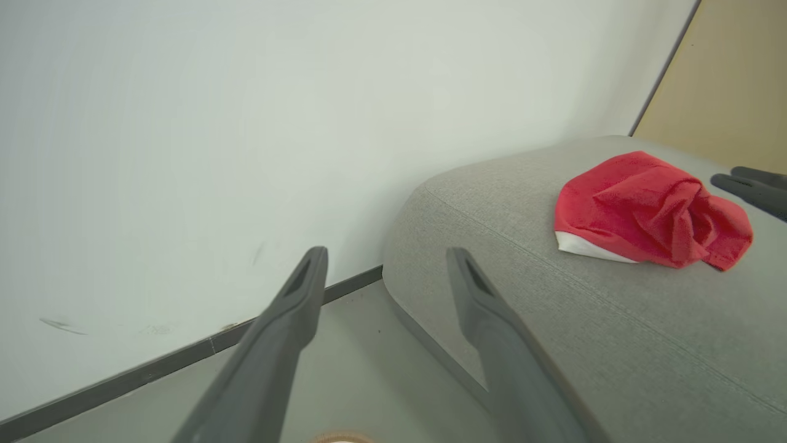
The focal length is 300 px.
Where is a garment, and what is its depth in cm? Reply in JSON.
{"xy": [646, 209], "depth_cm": 29.8}
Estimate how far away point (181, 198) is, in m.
0.38
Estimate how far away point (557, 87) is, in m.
0.80
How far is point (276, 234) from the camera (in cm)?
49.6
